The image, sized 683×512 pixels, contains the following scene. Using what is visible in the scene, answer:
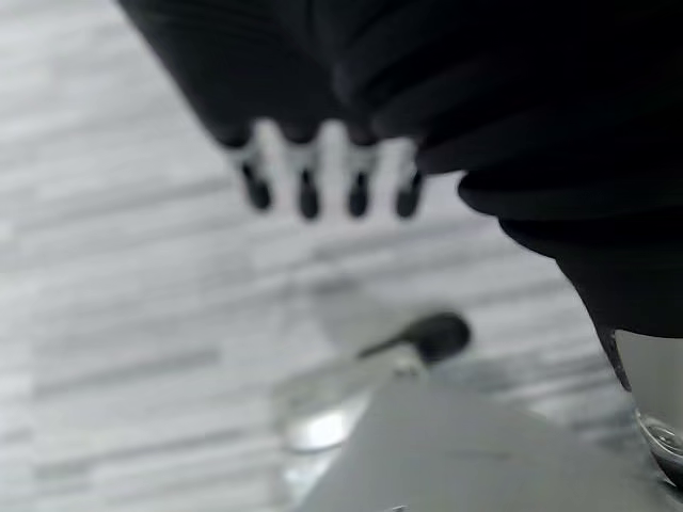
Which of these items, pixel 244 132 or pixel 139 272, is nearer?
pixel 244 132

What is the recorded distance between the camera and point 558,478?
14.1cm

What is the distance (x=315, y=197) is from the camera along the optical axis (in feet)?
0.56

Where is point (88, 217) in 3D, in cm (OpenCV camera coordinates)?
(-44.7, -10.0, 57.5)

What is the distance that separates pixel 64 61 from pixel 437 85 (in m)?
0.86

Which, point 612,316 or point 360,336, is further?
point 360,336

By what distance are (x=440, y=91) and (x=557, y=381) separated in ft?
1.85

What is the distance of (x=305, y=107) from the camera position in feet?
0.35

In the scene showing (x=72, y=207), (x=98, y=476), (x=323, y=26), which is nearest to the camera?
(x=323, y=26)

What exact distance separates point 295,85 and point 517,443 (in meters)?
0.18

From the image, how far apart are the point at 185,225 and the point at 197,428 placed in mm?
327

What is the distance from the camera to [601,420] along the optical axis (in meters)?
0.49

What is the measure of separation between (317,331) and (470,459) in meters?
0.39

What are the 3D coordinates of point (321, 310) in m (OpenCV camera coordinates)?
(-0.043, 0.057, 0.536)

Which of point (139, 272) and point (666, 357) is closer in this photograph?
point (666, 357)

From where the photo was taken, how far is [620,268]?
10.7 cm

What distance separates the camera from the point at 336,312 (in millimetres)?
535

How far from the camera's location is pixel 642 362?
139 millimetres

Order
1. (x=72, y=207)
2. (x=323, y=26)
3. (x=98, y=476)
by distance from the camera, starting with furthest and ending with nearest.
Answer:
1. (x=72, y=207)
2. (x=98, y=476)
3. (x=323, y=26)

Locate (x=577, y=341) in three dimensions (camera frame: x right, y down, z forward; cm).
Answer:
(35.3, 10.2, 51.6)

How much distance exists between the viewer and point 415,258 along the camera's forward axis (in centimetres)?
54.4

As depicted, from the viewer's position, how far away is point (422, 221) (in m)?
0.55

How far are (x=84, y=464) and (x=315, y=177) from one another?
2.069ft
